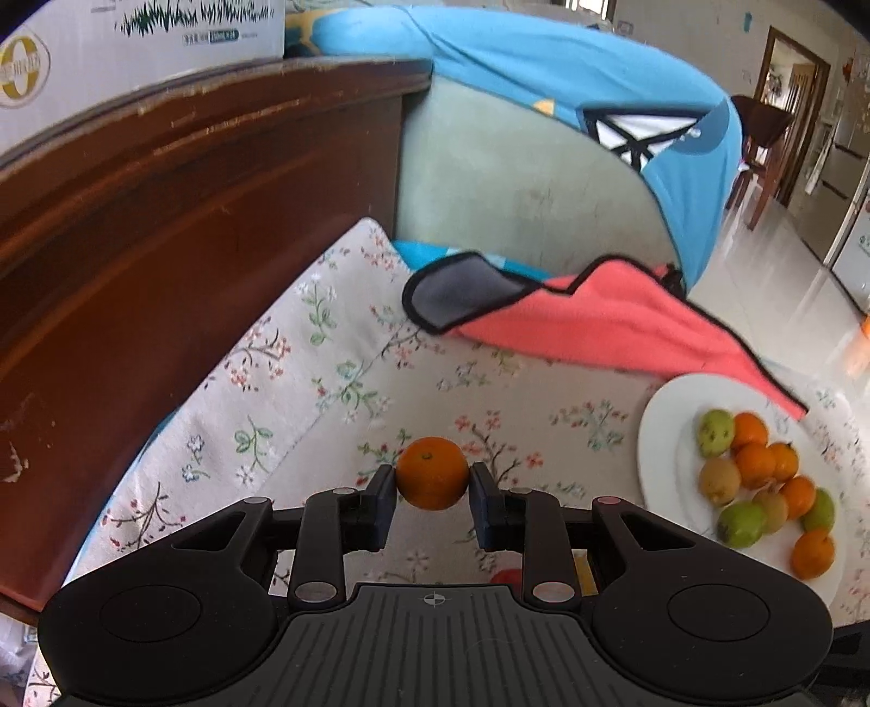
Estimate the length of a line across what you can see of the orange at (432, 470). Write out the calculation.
Physical size ≈ 2.6 cm
Edge pixels: (432, 437), (432, 510)
Size in the image = 510 - 437 = 73 px
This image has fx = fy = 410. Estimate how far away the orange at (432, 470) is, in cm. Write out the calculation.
Distance = focal length × physical size / size in the image = 410 × 2.6 / 73 = 14.6 cm
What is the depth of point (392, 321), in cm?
29.0
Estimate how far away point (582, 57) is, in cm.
23.6
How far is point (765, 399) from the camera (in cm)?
25.3
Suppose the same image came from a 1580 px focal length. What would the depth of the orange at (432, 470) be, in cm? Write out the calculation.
Distance = focal length × physical size / size in the image = 1580 × 2.6 / 73 = 56.3 cm
